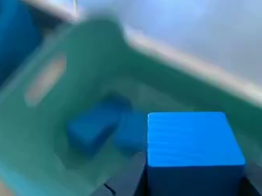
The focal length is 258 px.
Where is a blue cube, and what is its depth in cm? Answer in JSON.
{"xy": [195, 164], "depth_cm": 7.8}
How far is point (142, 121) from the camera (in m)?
0.21
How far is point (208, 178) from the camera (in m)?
0.08
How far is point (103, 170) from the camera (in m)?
0.24
